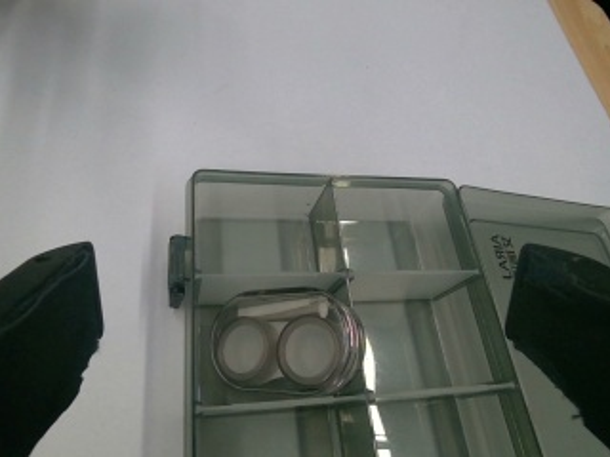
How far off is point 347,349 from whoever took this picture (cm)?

about 15.8 cm

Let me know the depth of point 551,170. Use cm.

about 30.0 cm

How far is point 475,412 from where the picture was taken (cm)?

about 20.3 cm

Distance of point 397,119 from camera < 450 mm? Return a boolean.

true

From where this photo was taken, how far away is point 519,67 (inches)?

about 13.5 in

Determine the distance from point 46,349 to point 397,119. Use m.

about 0.260 m

